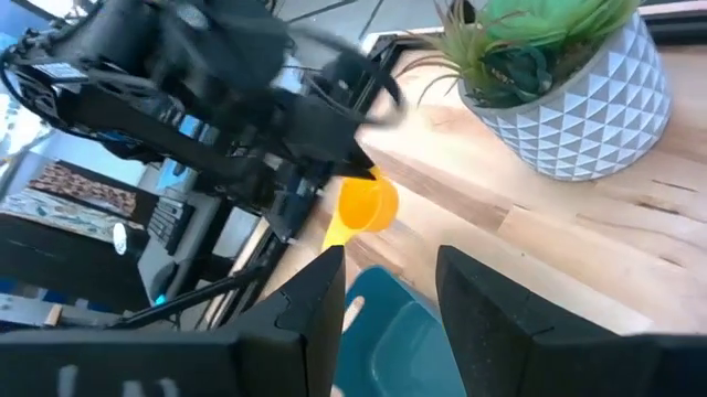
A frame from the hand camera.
1. Which way is the green plant near (516, 53) from the gripper, left or right?
Pretty sure it's right.
2. from the fingertips, is the yellow cup near (367, 204) under 0.5 metres away
yes
3. In the end effector frame, what up/down move lines me up with the green plant near (516, 53)? [m]
Target offset 0.065 metres up.
4. How far does the TCP still need to travel forward to reach the level of the green plant near (516, 53)? [m]
Close to 0.169 metres.
